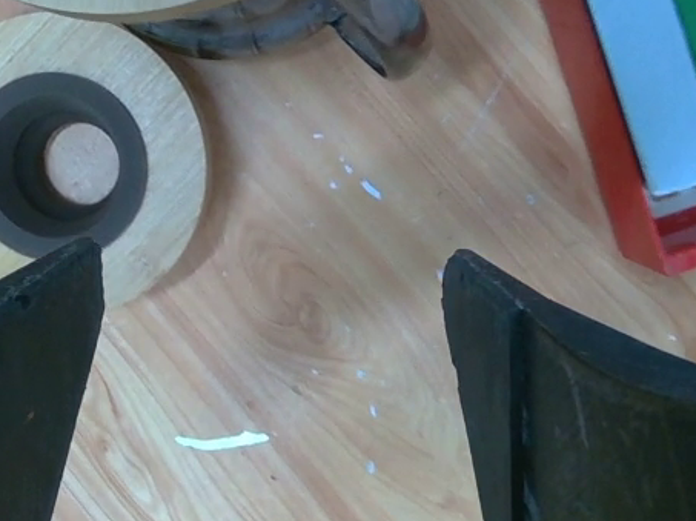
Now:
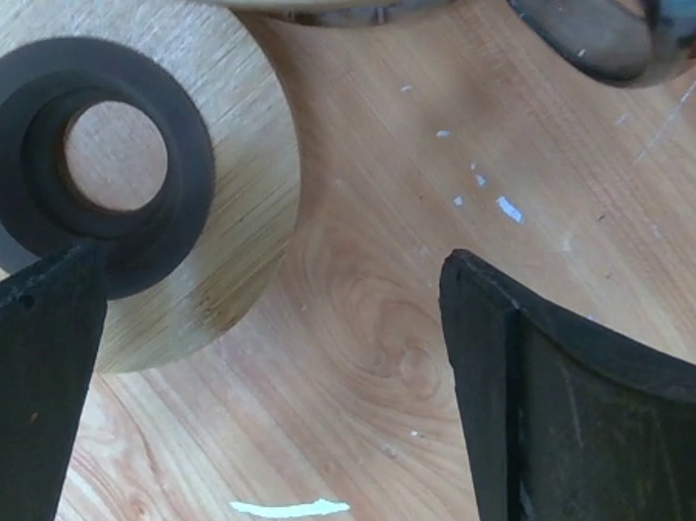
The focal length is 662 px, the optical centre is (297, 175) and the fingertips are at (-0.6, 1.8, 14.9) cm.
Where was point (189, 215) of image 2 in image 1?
[131, 201]
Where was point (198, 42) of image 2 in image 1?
[133, 72]
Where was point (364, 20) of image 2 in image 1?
[248, 52]
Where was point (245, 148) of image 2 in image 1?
[166, 146]
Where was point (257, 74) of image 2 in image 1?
[173, 92]
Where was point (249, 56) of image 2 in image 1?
[168, 80]
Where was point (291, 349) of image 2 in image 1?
[215, 306]
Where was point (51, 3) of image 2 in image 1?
[34, 50]
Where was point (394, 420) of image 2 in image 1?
[297, 361]
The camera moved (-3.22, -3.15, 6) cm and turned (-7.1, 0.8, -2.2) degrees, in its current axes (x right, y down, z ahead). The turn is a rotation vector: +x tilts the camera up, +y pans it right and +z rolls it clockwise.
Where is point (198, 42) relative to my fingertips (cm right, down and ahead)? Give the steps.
Same point in image 1: (133, 72)
Lens distortion: small
With the camera's turn undone = (133, 72) rotated by (7.1, -0.8, 2.2) degrees = (124, -21)
Disparity in x = 124 − 198 = -74 px
Pixels from centre = 124 − 297 = -173 px
Depth = (focal length × move right − pixels from centre × move ahead) / disparity = (662 × (-3.22) − (-173) × 6) / (-74) = (-2131.64 − (-1038)) / (-74) = -1093.64 / (-74) = 14.8 cm
Right of the camera = (x − centre x) × depth / focal length = (198 − 297) × 14.8 / 662 = -2.2 cm
Down from the camera = (y − centre y) × depth / focal length = (42 − 175) × 14.8 / 662 = -3.0 cm
Offset = (right, down, depth) − fingertips = (-2.2, -3.0, 14.8) − (-0.6, 1.8, 14.9) = (-1.6, -4.8, -0.1) cm
Between the fingers? no
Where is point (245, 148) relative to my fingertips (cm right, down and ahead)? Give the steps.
Same point in image 1: (166, 146)
Lens distortion: small
With the camera's turn undone = (166, 146) rotated by (7.1, -0.8, 2.2) degrees = (157, 57)
Disparity in y = 57 − 148 = -91 px
Pixels from centre = 57 − 175 = -118 px
Depth = (focal length × move down − pixels from centre × move ahead) / disparity = (662 × (-3.15) − (-118) × 6) / (-91) = (-2085.3 − (-708)) / (-91) = -1377.3 / (-91) = 15.1 cm
Right of the camera = (x − centre x) × depth / focal length = (245 − 297) × 15.1 / 662 = -1.2 cm
Down from the camera = (y − centre y) × depth / focal length = (148 − 175) × 15.1 / 662 = -0.6 cm
Offset = (right, down, depth) − fingertips = (-1.2, -0.6, 15.1) − (-0.6, 1.8, 14.9) = (-0.6, -2.4, 0.2) cm
Between the fingers? no
